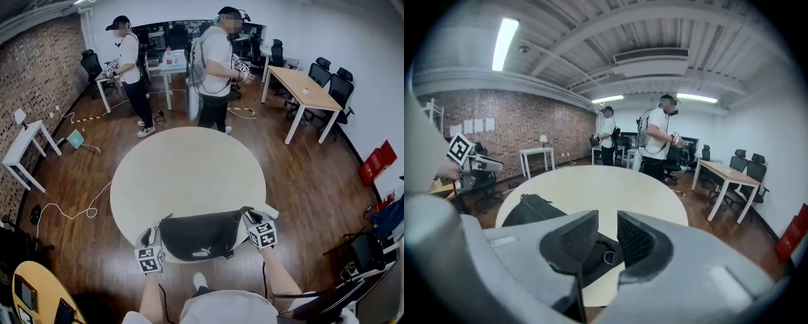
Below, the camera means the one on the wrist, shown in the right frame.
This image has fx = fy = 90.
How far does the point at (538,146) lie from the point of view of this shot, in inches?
102.0 in
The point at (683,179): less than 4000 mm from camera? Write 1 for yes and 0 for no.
1
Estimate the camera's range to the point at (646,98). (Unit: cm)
323.6 cm
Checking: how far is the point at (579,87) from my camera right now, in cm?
270.5 cm
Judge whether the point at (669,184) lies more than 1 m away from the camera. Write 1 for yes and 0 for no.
1
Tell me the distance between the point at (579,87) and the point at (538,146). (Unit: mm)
2393 mm
